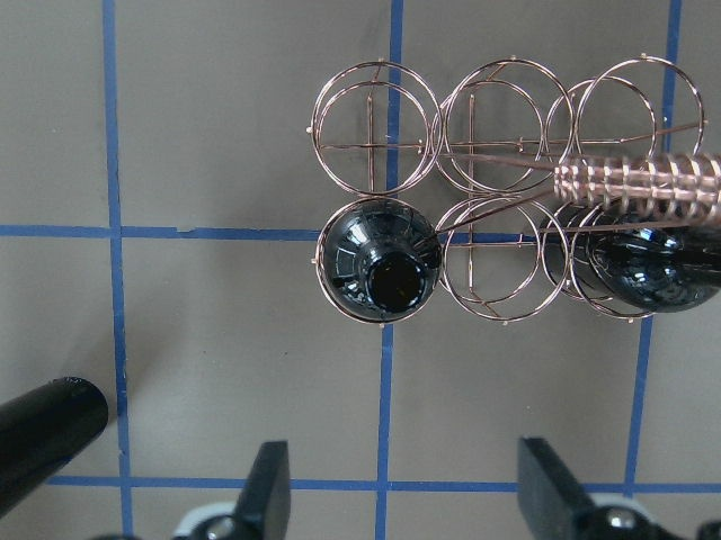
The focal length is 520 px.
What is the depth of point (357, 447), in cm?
49.4
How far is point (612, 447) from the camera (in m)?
0.50
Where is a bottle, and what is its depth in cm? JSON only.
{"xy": [389, 250], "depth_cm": 21.4}
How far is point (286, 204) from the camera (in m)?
0.46
